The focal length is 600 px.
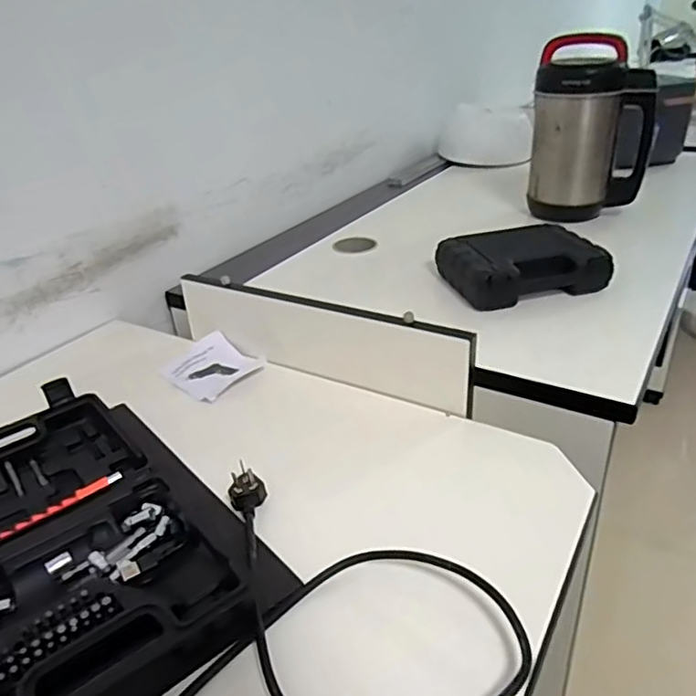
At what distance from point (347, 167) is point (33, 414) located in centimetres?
84.2

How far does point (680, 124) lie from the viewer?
49.65 inches

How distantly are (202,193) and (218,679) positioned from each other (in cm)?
74.0

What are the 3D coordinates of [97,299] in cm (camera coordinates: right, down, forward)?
(-34.4, -6.7, 82.3)

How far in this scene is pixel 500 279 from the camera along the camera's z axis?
30.43 inches

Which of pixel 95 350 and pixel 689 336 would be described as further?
pixel 689 336

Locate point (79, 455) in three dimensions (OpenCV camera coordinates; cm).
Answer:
(-25.1, 10.0, 56.1)

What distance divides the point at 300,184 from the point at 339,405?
61.2 cm

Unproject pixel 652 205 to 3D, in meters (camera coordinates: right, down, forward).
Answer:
(0.705, -0.331, 1.389)

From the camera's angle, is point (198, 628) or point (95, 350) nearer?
point (198, 628)

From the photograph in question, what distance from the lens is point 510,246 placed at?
2.725 ft

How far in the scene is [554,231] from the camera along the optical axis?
0.871m

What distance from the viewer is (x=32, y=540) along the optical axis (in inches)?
18.00

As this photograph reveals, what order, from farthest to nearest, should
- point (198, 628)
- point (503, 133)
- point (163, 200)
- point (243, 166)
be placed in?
1. point (503, 133)
2. point (243, 166)
3. point (163, 200)
4. point (198, 628)

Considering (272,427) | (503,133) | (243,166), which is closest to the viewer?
(272,427)

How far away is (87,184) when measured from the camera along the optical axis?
2.596 ft

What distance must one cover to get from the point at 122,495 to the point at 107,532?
1.20 inches

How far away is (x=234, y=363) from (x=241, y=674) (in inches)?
15.56

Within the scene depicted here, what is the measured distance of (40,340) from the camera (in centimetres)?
76.8

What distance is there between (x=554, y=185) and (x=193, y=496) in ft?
2.676

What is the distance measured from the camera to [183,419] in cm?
63.1

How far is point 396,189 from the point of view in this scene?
1.329 m

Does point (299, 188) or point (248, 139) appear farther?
point (299, 188)
